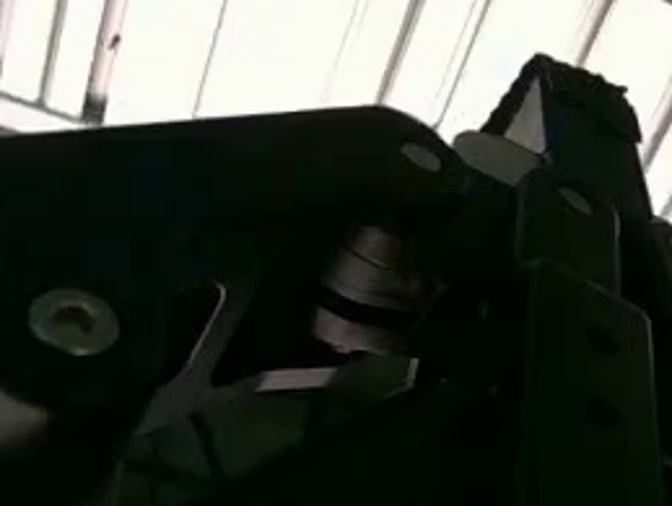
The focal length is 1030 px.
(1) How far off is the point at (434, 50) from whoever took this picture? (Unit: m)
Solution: 0.369m
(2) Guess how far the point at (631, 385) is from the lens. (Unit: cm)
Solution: 8.8cm
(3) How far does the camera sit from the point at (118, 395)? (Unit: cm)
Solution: 7.3cm
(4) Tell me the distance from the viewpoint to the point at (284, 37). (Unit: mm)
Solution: 377mm
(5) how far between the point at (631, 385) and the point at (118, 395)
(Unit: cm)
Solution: 4.3cm
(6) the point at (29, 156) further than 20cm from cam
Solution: nope
